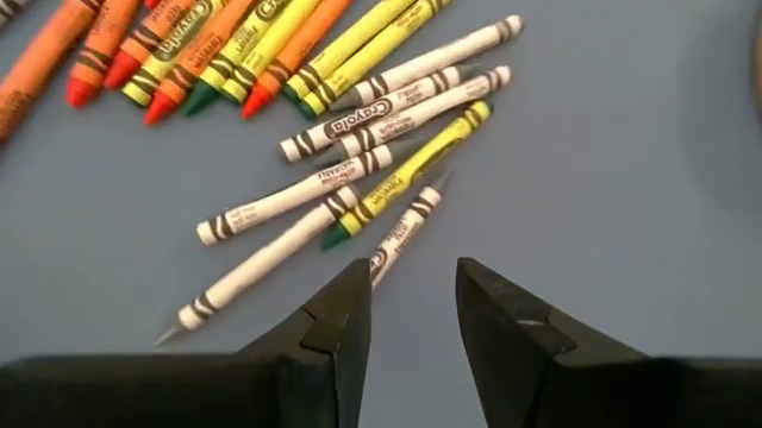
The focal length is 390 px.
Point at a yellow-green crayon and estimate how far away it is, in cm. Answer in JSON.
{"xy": [464, 125], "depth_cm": 15.5}
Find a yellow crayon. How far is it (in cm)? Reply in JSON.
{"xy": [303, 82], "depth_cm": 14.5}
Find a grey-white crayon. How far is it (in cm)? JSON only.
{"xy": [504, 30], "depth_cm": 16.0}
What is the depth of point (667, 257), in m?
0.175
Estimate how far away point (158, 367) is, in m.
0.036
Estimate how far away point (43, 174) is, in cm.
13.5
